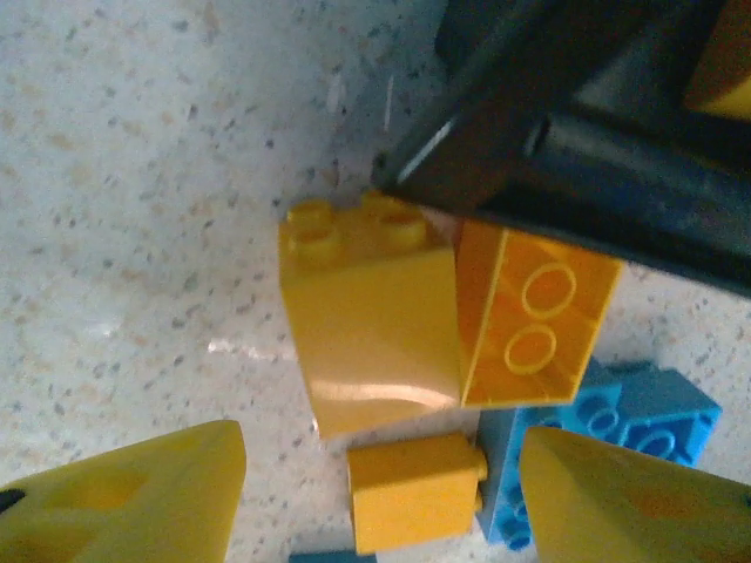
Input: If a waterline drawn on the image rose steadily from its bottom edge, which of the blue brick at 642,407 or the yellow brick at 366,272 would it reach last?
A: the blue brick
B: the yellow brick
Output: B
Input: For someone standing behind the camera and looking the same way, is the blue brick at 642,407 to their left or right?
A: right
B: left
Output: A
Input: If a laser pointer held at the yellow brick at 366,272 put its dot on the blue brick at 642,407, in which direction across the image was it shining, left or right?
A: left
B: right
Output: B
